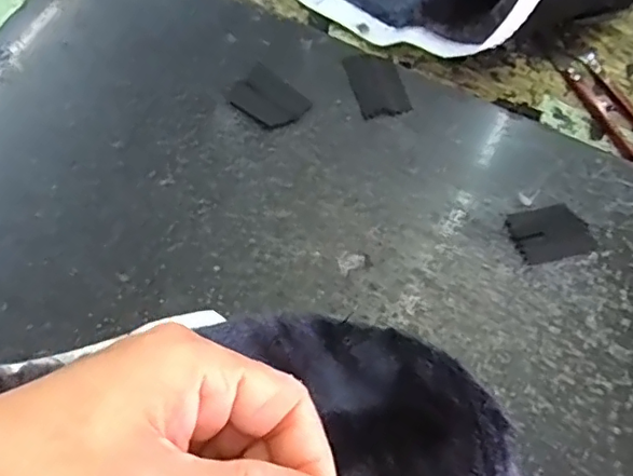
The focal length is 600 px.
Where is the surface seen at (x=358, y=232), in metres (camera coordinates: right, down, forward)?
(0.022, -0.003, 0.310)

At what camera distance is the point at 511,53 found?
1.280ft

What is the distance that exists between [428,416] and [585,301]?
0.107m

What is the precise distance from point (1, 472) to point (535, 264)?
0.819 feet

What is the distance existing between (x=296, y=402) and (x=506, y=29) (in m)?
0.255

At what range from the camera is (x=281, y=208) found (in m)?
0.314

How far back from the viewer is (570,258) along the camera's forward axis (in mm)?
303

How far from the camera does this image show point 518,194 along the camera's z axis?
31.6 centimetres

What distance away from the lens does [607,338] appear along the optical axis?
0.289m

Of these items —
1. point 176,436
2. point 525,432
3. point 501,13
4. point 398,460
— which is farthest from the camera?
point 501,13

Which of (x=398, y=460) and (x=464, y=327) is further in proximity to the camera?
(x=464, y=327)

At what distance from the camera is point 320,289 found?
0.975 feet

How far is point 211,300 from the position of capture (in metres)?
0.294

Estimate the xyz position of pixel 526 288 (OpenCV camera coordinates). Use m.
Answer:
(0.103, 0.025, 0.298)

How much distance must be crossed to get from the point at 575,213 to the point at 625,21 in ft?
0.549

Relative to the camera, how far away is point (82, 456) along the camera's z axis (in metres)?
0.139

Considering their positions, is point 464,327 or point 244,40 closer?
point 464,327

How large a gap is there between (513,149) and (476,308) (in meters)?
0.093

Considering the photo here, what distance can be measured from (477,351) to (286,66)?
0.623ft

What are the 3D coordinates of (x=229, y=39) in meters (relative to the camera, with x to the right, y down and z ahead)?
(-0.051, -0.116, 0.350)

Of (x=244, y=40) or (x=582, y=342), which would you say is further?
(x=244, y=40)

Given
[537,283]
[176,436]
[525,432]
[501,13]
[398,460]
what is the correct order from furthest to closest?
[501,13] → [537,283] → [525,432] → [398,460] → [176,436]

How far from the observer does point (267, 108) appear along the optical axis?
1.103ft
